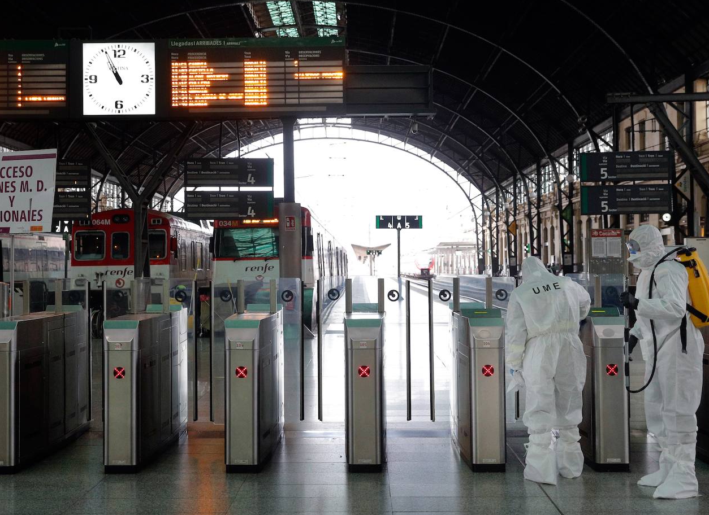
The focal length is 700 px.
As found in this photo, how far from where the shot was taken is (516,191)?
37420 millimetres

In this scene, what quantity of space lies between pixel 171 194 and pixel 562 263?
104ft

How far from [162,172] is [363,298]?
17.7 feet

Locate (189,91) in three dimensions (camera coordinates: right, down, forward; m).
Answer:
(-2.14, -2.16, 8.99)

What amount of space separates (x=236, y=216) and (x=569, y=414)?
35.5 feet

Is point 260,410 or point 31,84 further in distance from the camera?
point 31,84

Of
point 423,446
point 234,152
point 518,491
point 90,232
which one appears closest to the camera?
point 518,491

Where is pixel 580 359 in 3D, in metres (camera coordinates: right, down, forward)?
(1.68, 0.77, 5.23)

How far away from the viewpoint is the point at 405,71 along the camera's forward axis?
9.23 m

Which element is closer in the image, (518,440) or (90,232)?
(518,440)

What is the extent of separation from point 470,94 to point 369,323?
86.9 feet

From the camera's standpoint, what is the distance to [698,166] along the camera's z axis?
1381cm

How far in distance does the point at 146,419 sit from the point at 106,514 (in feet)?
4.11

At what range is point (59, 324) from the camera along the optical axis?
6.38 m

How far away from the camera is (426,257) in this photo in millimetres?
24191

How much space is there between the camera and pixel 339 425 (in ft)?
23.3

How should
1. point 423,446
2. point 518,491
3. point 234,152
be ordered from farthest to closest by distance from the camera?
point 234,152
point 423,446
point 518,491

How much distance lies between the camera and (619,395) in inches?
218

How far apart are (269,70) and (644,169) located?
9.94 metres

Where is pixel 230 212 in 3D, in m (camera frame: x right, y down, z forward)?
(-2.69, -0.99, 15.04)

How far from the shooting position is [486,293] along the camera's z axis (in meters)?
6.56

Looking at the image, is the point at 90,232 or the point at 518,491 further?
the point at 90,232

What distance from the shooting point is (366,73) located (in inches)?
365
